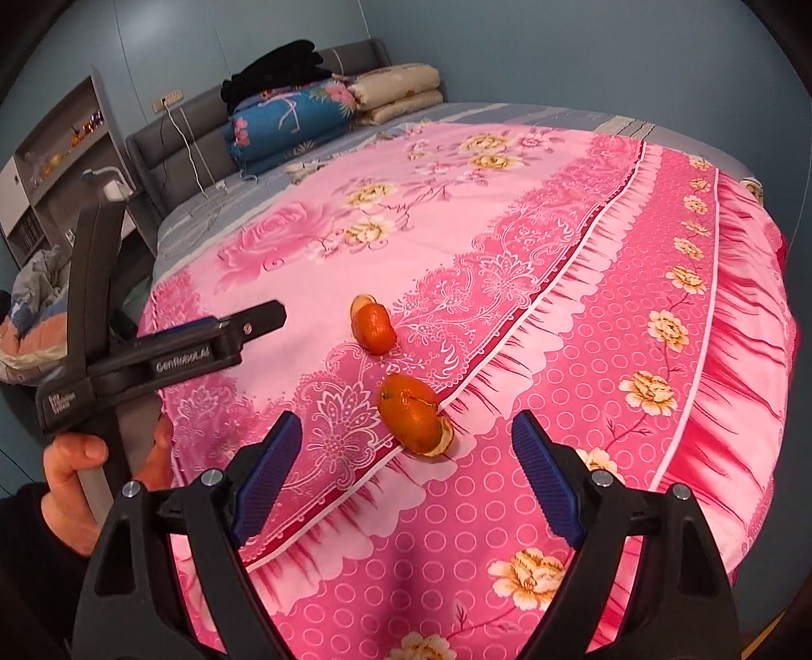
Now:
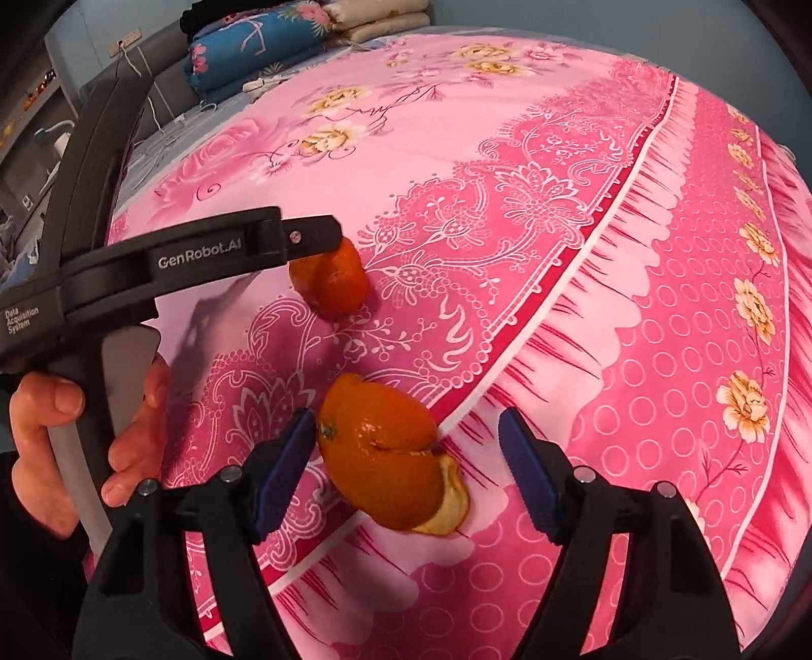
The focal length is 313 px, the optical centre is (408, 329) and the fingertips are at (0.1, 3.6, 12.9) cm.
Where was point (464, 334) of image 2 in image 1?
[453, 359]
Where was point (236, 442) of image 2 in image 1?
[320, 420]
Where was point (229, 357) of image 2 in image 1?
[312, 375]
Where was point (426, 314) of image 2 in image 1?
[433, 349]
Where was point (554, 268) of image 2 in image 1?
[509, 321]
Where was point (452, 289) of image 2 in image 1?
[448, 336]
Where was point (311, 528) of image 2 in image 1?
[365, 461]
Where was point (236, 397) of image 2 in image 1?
[319, 396]
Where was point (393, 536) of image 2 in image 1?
[412, 463]
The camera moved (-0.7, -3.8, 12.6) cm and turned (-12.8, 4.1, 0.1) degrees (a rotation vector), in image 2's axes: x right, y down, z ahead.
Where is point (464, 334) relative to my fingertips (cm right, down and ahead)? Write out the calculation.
Same point in image 1: (453, 359)
Lens distortion: small
With the camera's turn undone = (453, 359) rotated by (12.8, -4.1, -0.1) degrees = (430, 289)
Shift in y = 289 - 334 = -45 px
Pixels from centre = 289 - 329 = -40 px
Depth = (focal length × move down - pixels from centre × move ahead) / shift = (313 × (-3.8) - (-40) × 12.6) / (-45) = (-1189.4 - (-504)) / (-45) = -685.4 / (-45) = 15.2 cm
Right of the camera = (x - centre x) × depth / focal length = (464 - 408) × 15.2 / 313 = 2.7 cm
Down from the camera = (y - centre y) × depth / focal length = (334 - 329) × 15.2 / 313 = 0.2 cm
Offset = (right, down, depth) - fingertips = (2.7, 0.2, 15.2) - (0.1, 3.6, 12.9) = (2.6, -3.4, 2.3) cm
If I closed now, would that point be between the fingertips? no
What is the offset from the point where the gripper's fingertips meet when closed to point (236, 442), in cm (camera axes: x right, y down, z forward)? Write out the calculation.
Same point in image 1: (320, 420)
Lens distortion: too large to triangulate
Estimated depth ≈ 13.8 cm
Right of the camera ≈ -9.0 cm
Down from the camera ≈ 5.9 cm
Offset = (right, down, depth) - fingertips = (-9.0, 5.9, 13.8) - (0.1, 3.6, 12.9) = (-9.1, 2.3, 0.9) cm
If I closed now, would that point be between the fingertips? no
